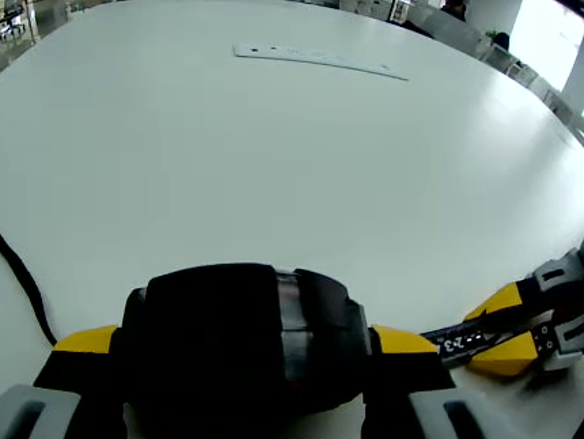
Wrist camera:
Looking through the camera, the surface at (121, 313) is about 12.7 cm away.
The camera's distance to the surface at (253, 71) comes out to 32.3 cm.
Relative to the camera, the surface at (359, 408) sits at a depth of 12.4 cm.
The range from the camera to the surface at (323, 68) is 37.3 cm.
